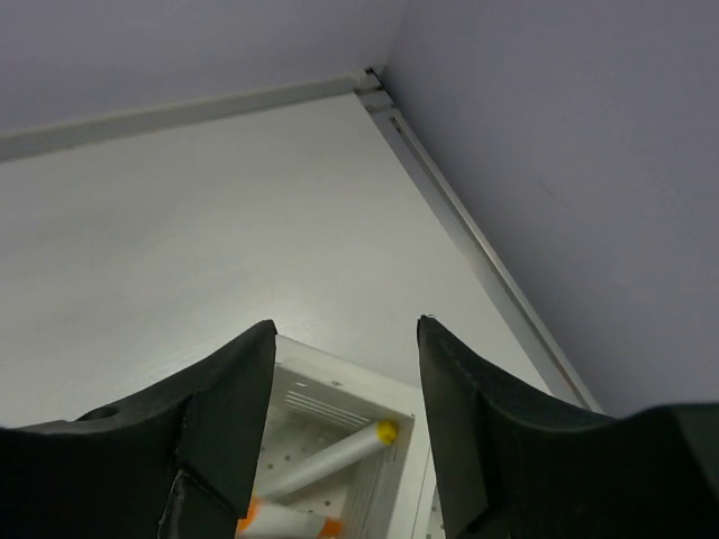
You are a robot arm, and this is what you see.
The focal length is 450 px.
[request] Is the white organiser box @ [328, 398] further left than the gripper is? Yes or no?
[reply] Yes.
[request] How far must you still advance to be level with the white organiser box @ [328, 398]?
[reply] Still 1.5cm.
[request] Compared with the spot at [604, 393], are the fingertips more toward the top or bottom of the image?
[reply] The fingertips are nearer the top of the image than the spot at [604, 393].
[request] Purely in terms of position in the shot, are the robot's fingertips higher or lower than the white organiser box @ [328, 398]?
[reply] In the shot, the robot's fingertips appear higher than the white organiser box @ [328, 398].
